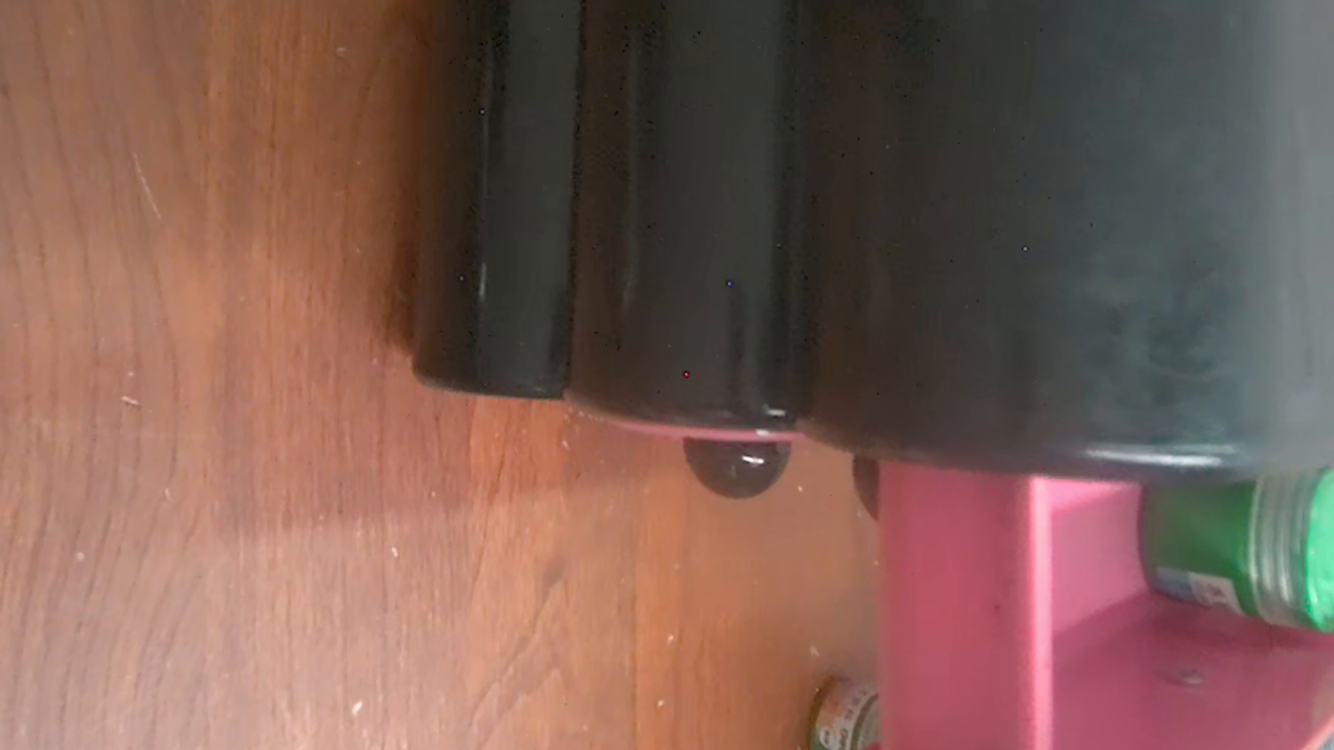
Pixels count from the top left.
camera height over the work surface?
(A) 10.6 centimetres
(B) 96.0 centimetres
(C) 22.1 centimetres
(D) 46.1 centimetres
(C) 22.1 centimetres
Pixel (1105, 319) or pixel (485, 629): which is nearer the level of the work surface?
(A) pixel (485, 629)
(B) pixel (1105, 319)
(A) pixel (485, 629)
